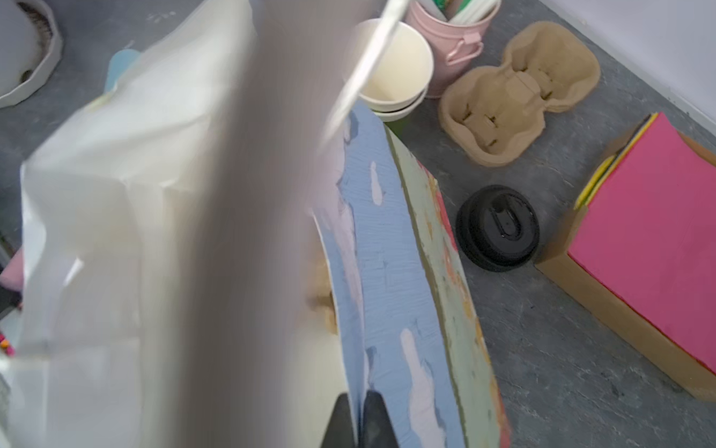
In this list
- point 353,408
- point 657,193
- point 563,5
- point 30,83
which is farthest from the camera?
point 563,5

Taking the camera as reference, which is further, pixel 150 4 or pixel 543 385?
pixel 150 4

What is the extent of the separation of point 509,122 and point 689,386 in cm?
31.6

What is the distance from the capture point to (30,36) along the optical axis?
422 mm

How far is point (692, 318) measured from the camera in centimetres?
35.8

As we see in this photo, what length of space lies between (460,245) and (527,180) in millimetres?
120

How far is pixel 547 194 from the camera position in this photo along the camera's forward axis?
1.436 ft

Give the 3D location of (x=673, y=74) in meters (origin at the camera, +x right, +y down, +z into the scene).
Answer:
(0.443, -0.197, 0.500)

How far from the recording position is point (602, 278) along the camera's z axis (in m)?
0.36

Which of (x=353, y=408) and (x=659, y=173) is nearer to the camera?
(x=353, y=408)

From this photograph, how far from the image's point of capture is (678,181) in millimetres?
392

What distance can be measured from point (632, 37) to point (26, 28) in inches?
31.13

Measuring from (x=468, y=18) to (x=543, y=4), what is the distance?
0.23 metres

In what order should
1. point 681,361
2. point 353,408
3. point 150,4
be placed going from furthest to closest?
point 150,4, point 681,361, point 353,408

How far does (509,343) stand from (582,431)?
3.97 inches

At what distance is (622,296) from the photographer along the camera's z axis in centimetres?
36.0

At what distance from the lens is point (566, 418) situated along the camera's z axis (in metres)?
0.37

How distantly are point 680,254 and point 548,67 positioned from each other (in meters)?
0.25

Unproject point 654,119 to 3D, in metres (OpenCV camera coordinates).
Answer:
(0.329, -0.109, 0.399)

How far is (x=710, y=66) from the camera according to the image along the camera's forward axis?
0.47m

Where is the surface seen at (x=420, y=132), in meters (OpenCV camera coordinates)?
(0.078, -0.109, 0.449)

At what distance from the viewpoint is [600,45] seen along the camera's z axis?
523mm

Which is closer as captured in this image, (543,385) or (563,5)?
(543,385)
